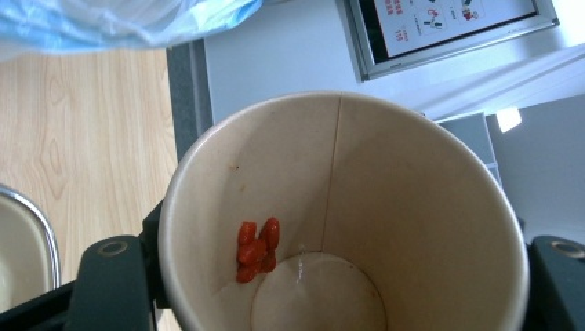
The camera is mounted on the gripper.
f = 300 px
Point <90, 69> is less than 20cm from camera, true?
no
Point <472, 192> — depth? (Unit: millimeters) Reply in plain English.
From the viewpoint of this photo, point <472, 192> is 77mm away.
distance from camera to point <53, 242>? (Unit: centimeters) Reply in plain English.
The distance from the camera to point <53, 242> is 16.1cm.
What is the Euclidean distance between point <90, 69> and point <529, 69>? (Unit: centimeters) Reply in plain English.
From point <90, 69> to point <529, 69> it is 169.3cm.
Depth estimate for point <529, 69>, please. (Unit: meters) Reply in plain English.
The estimated depth of point <529, 69> from the camera is 1.359m.
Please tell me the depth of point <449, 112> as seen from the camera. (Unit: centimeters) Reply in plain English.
Seen from the camera, point <449, 112> lies at a depth of 181.3cm.
